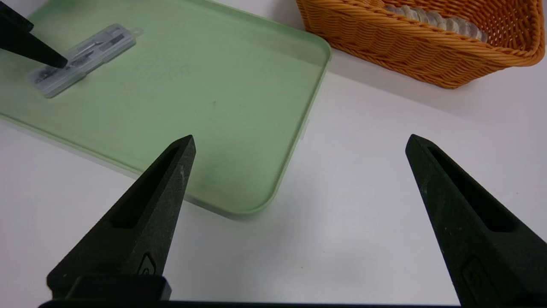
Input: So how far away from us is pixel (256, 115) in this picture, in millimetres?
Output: Roughly 322 millimetres.
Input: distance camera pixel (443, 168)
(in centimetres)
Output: It's roughly 9.6 centimetres from the lens.
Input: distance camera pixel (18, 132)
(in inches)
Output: Pixel (18, 132) sits about 11.4 inches away.
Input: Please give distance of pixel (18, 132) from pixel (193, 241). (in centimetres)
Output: Looks like 22.4 centimetres.
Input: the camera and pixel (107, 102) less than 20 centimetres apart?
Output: no
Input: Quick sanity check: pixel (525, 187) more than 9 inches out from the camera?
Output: yes
